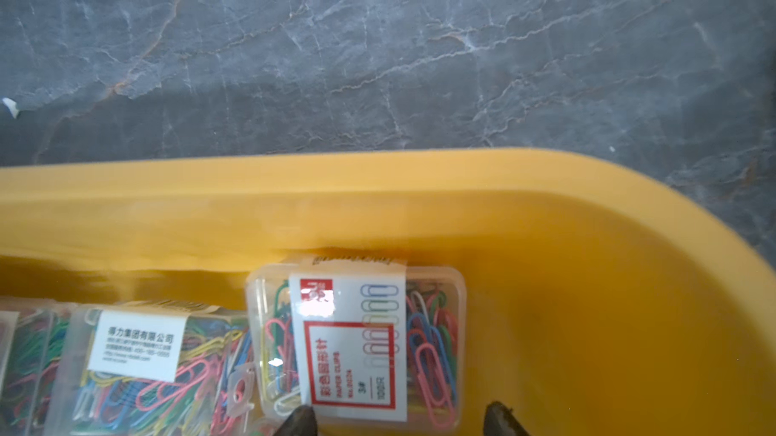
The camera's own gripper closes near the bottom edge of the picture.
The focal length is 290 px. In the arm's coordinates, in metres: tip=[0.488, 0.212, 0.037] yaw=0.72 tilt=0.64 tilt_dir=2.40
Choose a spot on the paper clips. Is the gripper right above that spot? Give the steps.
Paper clips: at (353, 345)
Going straight down, the gripper lands at: (402, 417)
Offset right in the picture ≈ -0.017 m
Offset up in the picture ≈ 0.022 m
Picture right, in the arm's axes = (cos(yaw), sin(yaw)) = (cos(0.72), sin(0.72)) = (0.752, 0.659)
Picture up, in the arm's axes = (-sin(yaw), cos(yaw)) = (-0.659, 0.752)
Move = offset right × picture right + offset up × picture up = -0.017 × (0.752, 0.659) + 0.022 × (-0.659, 0.752) = (-0.027, 0.005) m
Target = tip + move = (0.488, 0.212) + (-0.027, 0.005) = (0.461, 0.217) m
Length of the move = √((-0.027)² + 0.005²) = 0.027 m
Lined up (within 0.02 m)? 0.027 ≥ 0.02, so no
